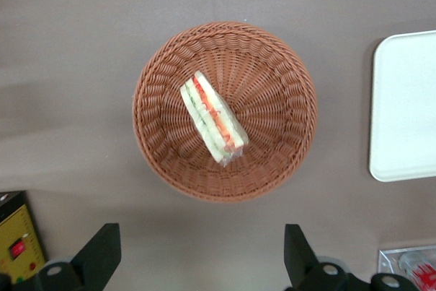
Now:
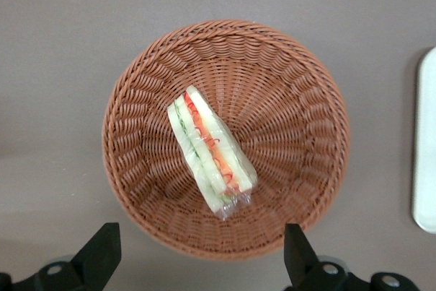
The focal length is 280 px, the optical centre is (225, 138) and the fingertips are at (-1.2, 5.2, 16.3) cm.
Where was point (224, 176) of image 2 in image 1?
[224, 137]
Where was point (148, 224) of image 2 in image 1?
[167, 176]
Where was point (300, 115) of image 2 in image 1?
[281, 92]
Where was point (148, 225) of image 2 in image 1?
[167, 177]
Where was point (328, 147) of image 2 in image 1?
[302, 117]
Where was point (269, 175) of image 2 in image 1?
[258, 139]
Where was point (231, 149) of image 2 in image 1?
[229, 118]
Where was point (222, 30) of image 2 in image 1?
[221, 30]
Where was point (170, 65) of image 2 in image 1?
[182, 55]
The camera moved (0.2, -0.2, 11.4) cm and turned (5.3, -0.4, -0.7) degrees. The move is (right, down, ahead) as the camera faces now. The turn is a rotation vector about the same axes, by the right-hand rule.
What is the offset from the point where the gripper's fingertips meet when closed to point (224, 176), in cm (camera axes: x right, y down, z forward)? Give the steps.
Match in image 1: (224, 137)
Lens distortion: small
Corrected for the turn = (224, 137) rotated by (-5.3, 0.4, 0.7) degrees = (226, 163)
Disparity in y = 163 - 176 = -13 px
Pixels from centre = 163 - 138 = 25 px
Depth = (focal length · move down - pixels from centre · move ahead) / disparity = (280 · (-0.2) - 25 · 11.4) / (-13) = (-56 - 285) / (-13) = -341 / (-13) = 26.2 cm
Right of the camera = (x - centre x) · depth / focal length = (224 - 225) · 26.2 / 280 = -0.1 cm
Down from the camera = (y - centre y) · depth / focal length = (176 - 138) · 26.2 / 280 = 3.6 cm
Offset = (right, down, depth) - fingertips = (-0.1, 3.6, 26.2) - (-1.2, 5.2, 16.3) = (1.1, -1.6, 9.9) cm
If I closed now, would that point be between the fingertips? no
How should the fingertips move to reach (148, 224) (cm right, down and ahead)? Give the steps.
Match in image 1: (167, 176)
Lens distortion: small
Corrected for the turn = (167, 176) rotated by (-5.3, 0.4, 0.7) degrees = (167, 202)
Disparity in y = 202 - 224 = -22 px
Pixels from centre = 202 - 138 = 64 px
Depth = (focal length · move down - pixels from centre · move ahead) / disparity = (280 · (-0.2) - 64 · 11.4) / (-22) = (-56 - 729.6) / (-22) = -785.6 / (-22) = 35.7 cm
Right of the camera ≈ -9.9 cm
Down from the camera ≈ 11.1 cm
Offset = (right, down, depth) - fingertips = (-9.9, 11.1, 35.7) - (-1.2, 5.2, 16.3) = (-8.7, 5.9, 19.4) cm
If I closed now, would that point be between the fingertips? no
